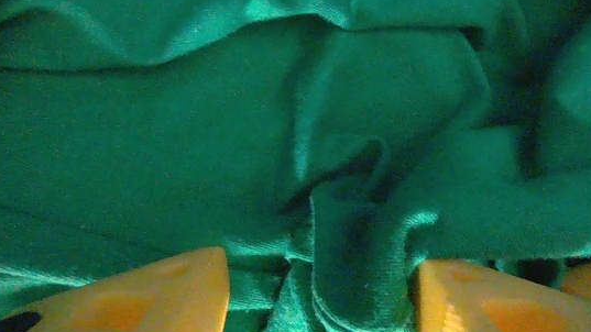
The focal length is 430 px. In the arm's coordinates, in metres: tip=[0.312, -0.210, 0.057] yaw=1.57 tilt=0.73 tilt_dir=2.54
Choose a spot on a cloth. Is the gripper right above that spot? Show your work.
Cloth: pixel (341, 68)
Spot straight below the gripper: (319, 274)
Error right in the picture ≈ 0.023 m
Error up in the picture ≈ 0.054 m
Picture right, in the arm's axes = (cos(yaw), sin(yaw)) = (cos(1.57), sin(1.57)) = (0.001, 1.000)
Picture up, in the arm's axes = (-sin(yaw), cos(yaw)) = (-1.000, 0.001)
Move = error right * picture right + error up * picture up = 0.023 * (0.001, 1.000) + 0.054 * (-1.000, 0.001) = (-0.054, 0.023) m
Goal = tip + move = (0.312, -0.210) + (-0.054, 0.023) = (0.258, -0.187) m
Length of the move = sqrt((-0.054)^2 + 0.023^2) = 0.059 m
Lined up (within 0.02 m)? 0.059 >= 0.02, so no
